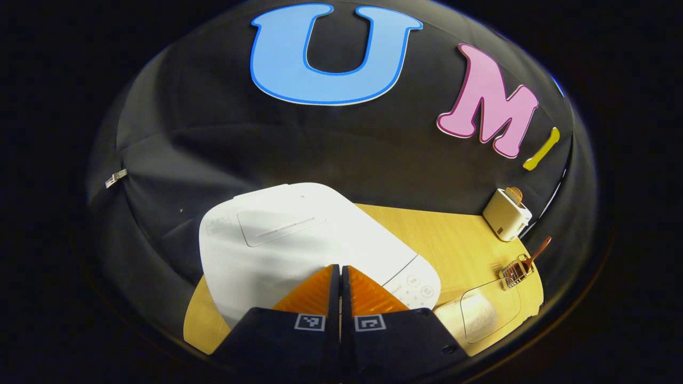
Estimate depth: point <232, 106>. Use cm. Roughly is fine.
27

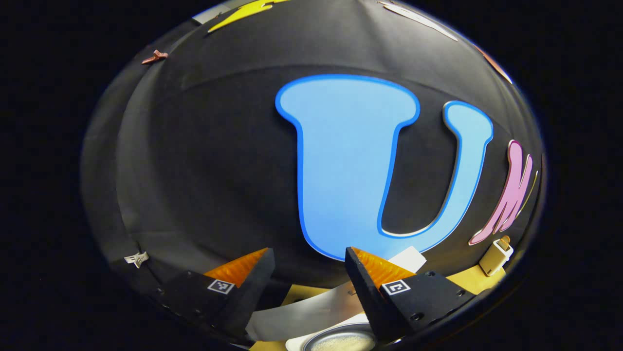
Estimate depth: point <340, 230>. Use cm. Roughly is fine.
20

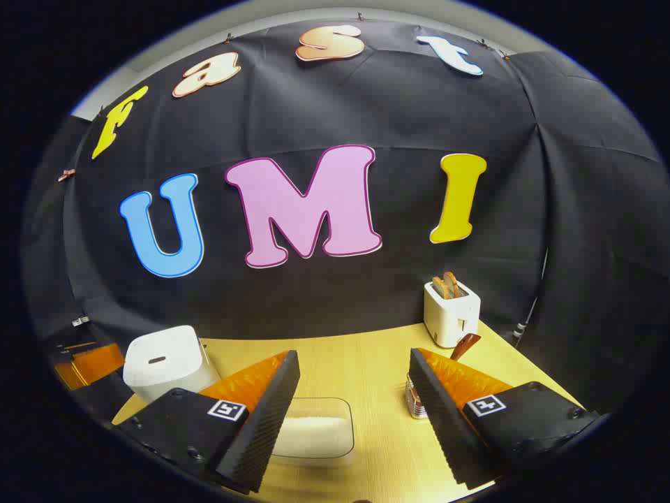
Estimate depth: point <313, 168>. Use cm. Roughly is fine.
47

